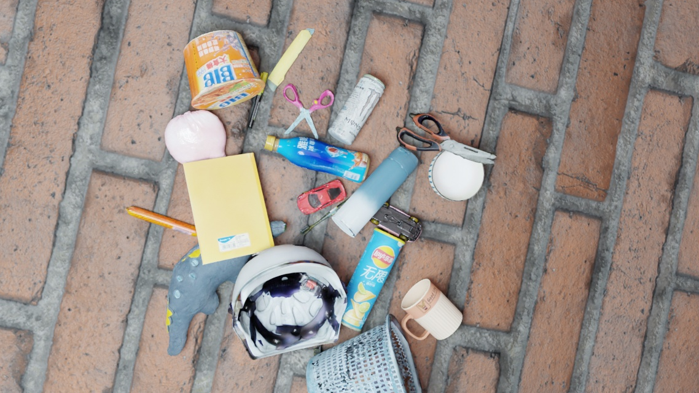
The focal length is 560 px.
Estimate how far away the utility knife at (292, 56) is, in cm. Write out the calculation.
Edges: (312, 28), (269, 88)
Physical size parallel to the image plane ≈ 15.5 cm
Size in the image = √((312 − 269)² + (88 − 28)²) = 74 px
Distance = focal length × physical size ÷ size in the image = 560 × 15.5 ÷ 74 = 117.3 cm
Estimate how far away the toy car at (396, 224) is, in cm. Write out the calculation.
Edges: (376, 212), (420, 235)
Physical size parallel to the image plane ≈ 10.7 cm
Size in the image = √((420 − 376)² + (235 − 212)²) = 50 px
Distance = focal length × physical size ÷ size in the image = 560 × 10.7 ÷ 50 = 119.8 cm
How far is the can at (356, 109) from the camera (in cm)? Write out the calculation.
Edges: (376, 77), (337, 140)
Physical size parallel to the image plane ≈ 15.6 cm
Size in the image = √((376 − 337)² + (140 − 77)²) = 74 px
Distance = focal length × physical size ÷ size in the image = 560 × 15.6 ÷ 74 = 118.1 cm
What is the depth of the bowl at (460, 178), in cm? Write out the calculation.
Edges: (429, 167), (481, 186)
Physical size parallel to the image plane ≈ 12.0 cm
Size in the image = √((481 − 429)² + (186 − 167)²) = 55 px
Distance = focal length × physical size ÷ size in the image = 560 × 12.0 ÷ 55 = 122.2 cm
